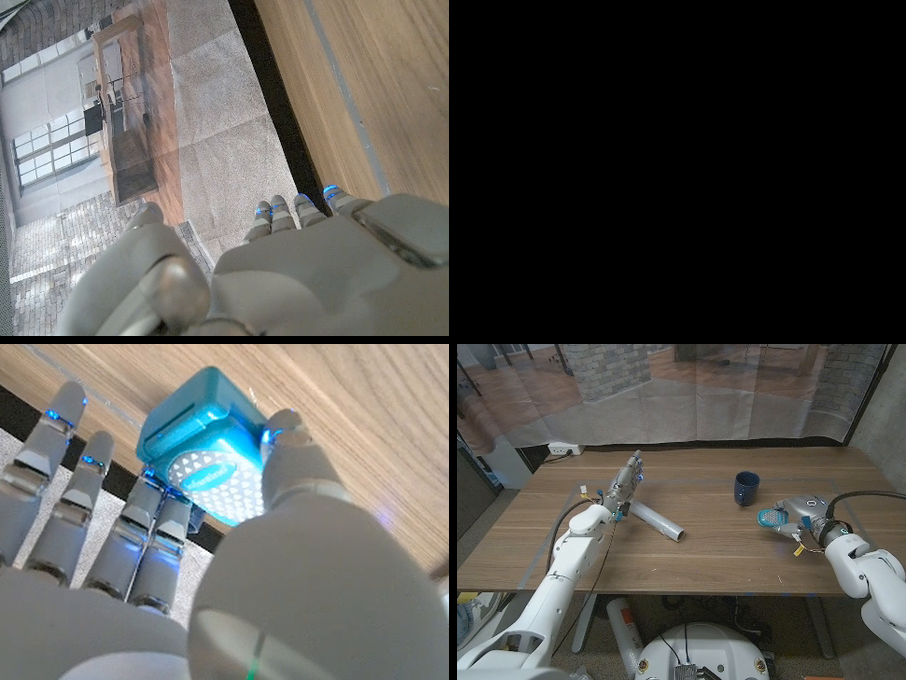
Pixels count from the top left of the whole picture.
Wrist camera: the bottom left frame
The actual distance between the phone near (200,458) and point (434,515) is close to 0.29 m.
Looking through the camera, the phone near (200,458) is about 0.13 m away.
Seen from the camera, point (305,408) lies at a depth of 0.27 m.
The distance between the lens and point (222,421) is 0.13 m.
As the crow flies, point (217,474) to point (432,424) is 0.17 m.
